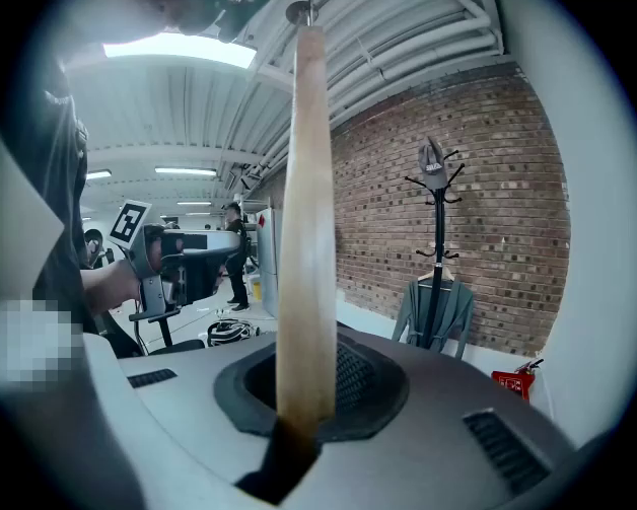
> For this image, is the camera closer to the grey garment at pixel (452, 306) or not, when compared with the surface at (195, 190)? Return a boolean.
true
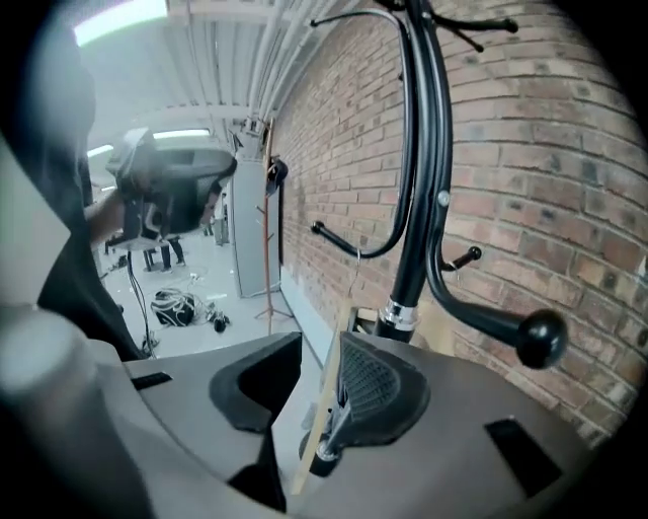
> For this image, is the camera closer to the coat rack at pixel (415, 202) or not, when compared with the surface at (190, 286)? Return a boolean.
true
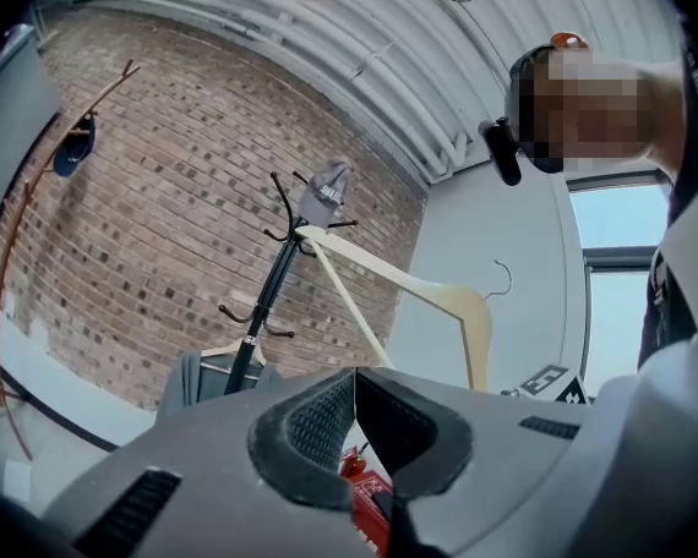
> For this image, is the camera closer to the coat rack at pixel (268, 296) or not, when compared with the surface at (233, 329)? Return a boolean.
true
